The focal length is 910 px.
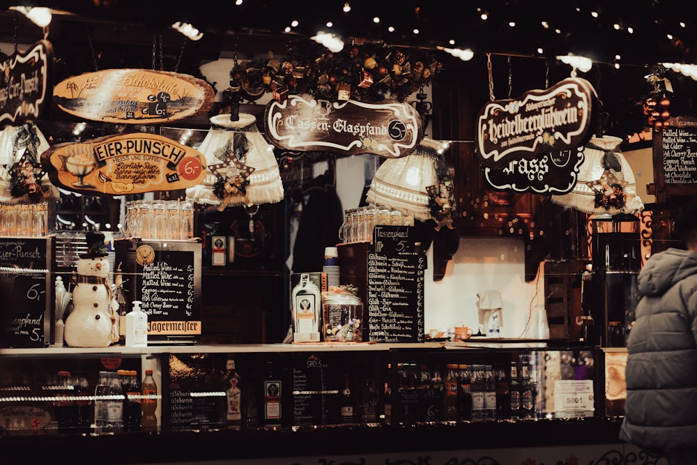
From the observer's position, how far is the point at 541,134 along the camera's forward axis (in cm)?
518

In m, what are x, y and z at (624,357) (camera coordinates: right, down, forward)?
(1.93, 0.88, 6.38)

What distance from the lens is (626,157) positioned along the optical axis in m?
8.48

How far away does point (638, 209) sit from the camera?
270 inches

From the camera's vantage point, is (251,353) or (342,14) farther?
(251,353)

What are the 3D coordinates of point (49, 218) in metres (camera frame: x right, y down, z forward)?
(-2.63, -0.12, 7.99)

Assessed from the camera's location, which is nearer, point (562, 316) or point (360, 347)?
point (360, 347)

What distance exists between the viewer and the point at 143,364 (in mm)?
5406

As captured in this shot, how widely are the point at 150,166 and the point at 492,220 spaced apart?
389 centimetres

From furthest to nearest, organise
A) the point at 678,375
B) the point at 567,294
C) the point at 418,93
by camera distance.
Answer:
the point at 567,294 → the point at 418,93 → the point at 678,375

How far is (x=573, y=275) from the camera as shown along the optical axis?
817 centimetres

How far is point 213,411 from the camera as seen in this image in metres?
5.54

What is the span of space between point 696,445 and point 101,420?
10.7ft

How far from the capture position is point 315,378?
5.82 metres

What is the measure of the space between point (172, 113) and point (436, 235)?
3.78 meters

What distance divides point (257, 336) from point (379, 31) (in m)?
4.81

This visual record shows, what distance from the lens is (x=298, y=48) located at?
5738 millimetres

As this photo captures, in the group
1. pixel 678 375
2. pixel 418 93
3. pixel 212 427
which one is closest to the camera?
pixel 678 375

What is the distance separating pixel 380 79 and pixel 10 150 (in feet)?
8.02

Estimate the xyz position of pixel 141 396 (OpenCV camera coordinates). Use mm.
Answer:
(-1228, 973, 5410)

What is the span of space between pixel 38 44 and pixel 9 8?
0.20 metres

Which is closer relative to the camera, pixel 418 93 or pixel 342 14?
pixel 342 14

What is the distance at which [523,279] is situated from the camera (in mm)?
8703
